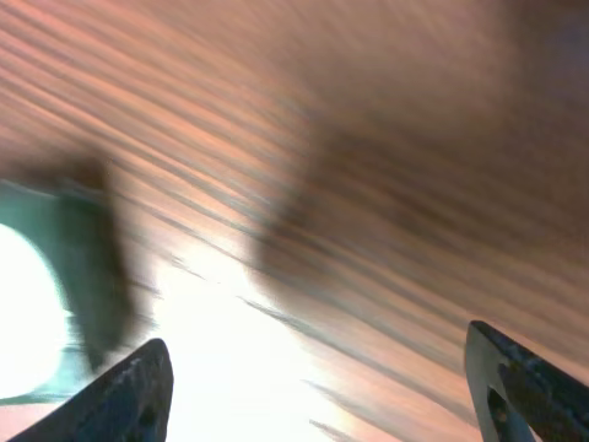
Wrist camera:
**Question:** Need depth of point (333, 122) from the camera.
**Answer:** approximately 118 mm

**Question:** Point (474, 43) and point (127, 258): which of them is farther from the lens?
**Answer:** point (127, 258)

**Question:** Compared with point (162, 362), is point (242, 39) farther from the camera? Return a boolean.
**Answer:** true

**Question:** How far is point (127, 258) to point (242, 39)?
**Answer:** approximately 78 mm

